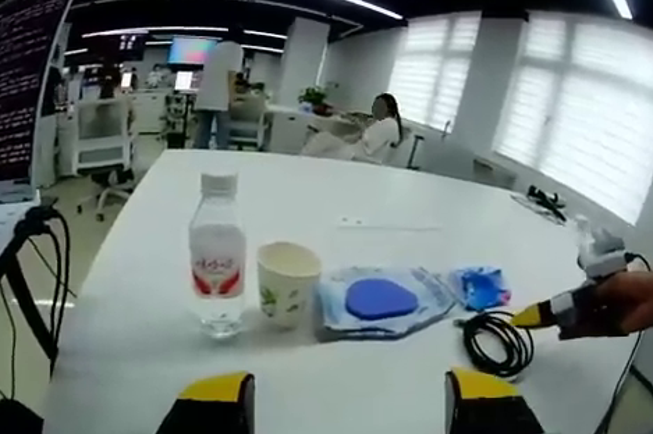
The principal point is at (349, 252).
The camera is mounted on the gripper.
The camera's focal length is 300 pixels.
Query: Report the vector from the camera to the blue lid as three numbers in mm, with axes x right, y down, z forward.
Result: (35, 74, 396)
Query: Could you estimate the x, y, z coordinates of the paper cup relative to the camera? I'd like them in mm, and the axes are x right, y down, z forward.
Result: (-62, 38, 287)
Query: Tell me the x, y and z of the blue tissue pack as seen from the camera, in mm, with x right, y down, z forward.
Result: (241, 76, 494)
